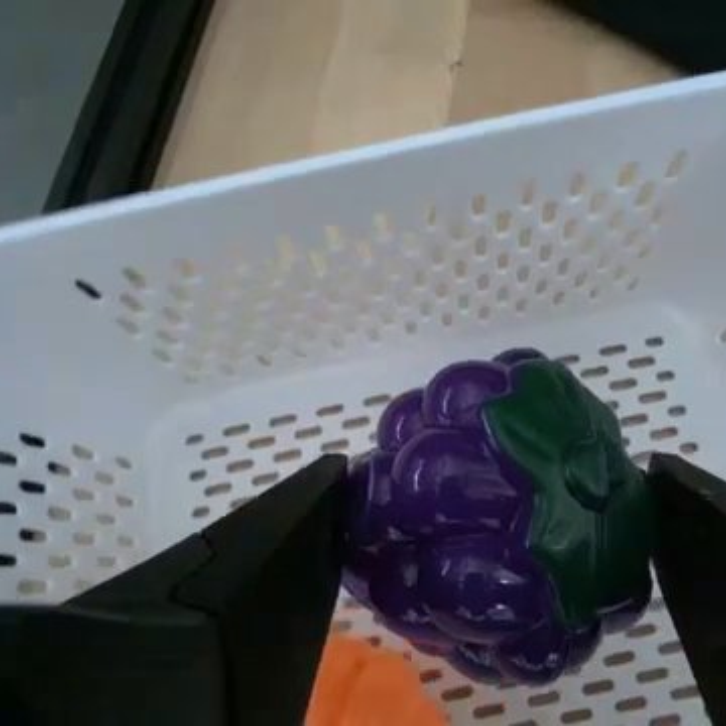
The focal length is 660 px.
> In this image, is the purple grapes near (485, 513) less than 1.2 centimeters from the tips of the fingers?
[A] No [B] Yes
[A] No
